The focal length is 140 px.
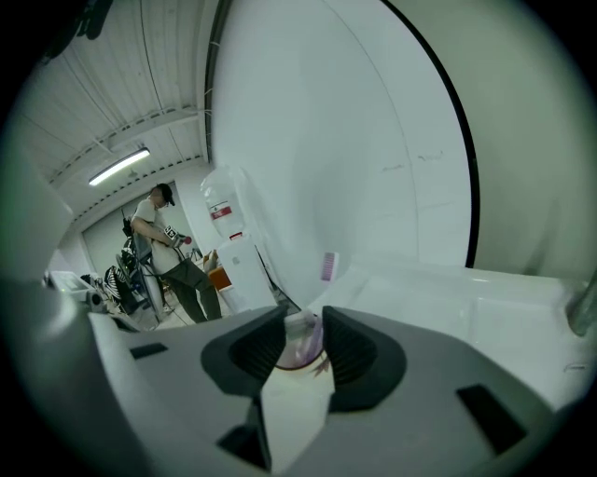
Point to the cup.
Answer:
(303,353)

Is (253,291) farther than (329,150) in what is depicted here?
Yes

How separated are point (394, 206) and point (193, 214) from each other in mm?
3928

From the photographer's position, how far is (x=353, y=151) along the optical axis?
0.268m

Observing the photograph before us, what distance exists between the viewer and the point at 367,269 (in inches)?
12.73

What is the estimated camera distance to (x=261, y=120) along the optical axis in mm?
506

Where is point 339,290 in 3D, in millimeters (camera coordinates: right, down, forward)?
(85, 119, 300)

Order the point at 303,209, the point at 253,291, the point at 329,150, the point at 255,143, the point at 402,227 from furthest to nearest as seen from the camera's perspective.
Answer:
the point at 253,291, the point at 255,143, the point at 303,209, the point at 329,150, the point at 402,227

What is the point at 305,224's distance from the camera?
1.798 ft

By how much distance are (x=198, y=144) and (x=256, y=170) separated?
3.052 meters

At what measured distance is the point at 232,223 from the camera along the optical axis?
1.037 m

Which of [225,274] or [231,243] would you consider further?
[225,274]

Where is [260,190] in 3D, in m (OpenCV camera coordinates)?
(-0.245, -0.285, 0.813)

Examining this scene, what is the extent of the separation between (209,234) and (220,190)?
8.847ft

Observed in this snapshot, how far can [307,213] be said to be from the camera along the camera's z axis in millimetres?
508

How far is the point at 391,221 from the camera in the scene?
0.859ft

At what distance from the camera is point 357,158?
0.878ft

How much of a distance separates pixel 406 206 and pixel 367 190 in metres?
0.090
